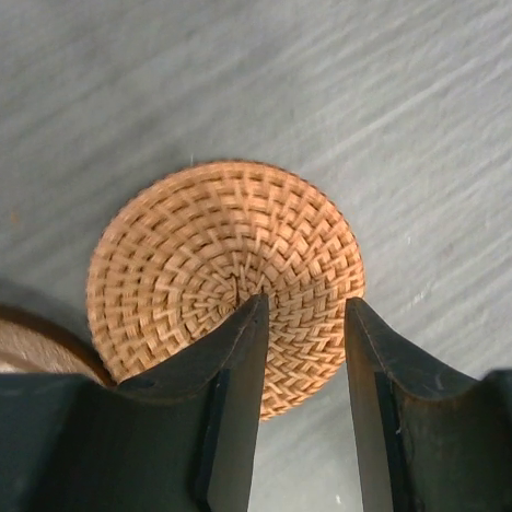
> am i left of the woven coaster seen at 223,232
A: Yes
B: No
B
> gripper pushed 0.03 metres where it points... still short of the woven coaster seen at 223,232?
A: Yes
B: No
B
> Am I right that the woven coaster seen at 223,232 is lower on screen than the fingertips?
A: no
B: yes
A
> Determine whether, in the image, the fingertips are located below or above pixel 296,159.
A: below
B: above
A
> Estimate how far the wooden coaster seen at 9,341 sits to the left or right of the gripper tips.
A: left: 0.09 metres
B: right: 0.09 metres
A
